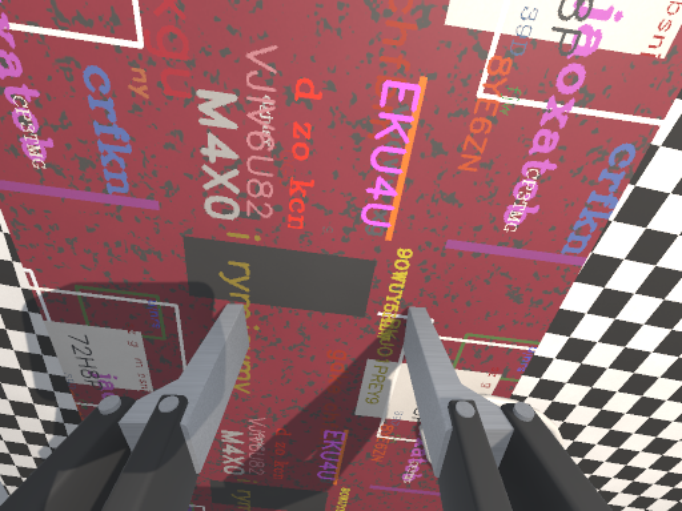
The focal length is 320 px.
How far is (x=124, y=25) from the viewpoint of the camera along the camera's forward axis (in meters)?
0.086

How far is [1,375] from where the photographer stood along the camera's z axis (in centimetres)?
15.2

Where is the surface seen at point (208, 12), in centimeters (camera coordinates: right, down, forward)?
(-3.5, -6.4, 8.4)

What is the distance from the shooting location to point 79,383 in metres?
0.152

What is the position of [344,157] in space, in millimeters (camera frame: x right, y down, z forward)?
(1, -31, 100)

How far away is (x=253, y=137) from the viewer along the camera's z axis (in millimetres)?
98

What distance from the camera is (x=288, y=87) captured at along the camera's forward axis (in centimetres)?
9.1

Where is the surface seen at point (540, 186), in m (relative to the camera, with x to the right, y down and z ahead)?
(0.064, -0.022, 0.102)

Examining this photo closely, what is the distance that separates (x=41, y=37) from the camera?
8.7 centimetres

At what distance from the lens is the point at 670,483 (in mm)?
176

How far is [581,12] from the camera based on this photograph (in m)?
0.081

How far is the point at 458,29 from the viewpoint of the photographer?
0.084m
